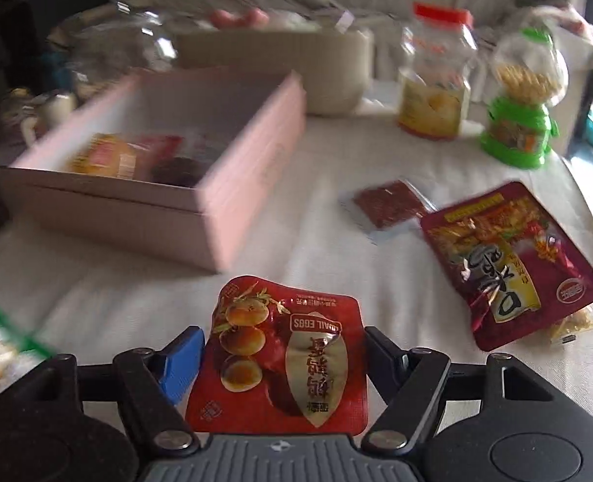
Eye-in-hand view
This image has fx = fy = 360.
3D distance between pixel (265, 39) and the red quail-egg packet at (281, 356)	34.5 centimeters.
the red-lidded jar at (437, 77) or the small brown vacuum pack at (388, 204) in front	The small brown vacuum pack.
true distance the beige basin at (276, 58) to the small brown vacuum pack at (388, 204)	20.5 centimeters.
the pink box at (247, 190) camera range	25.1 centimeters.
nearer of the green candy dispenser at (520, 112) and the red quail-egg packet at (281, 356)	The red quail-egg packet.
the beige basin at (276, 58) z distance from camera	35.7 centimeters.
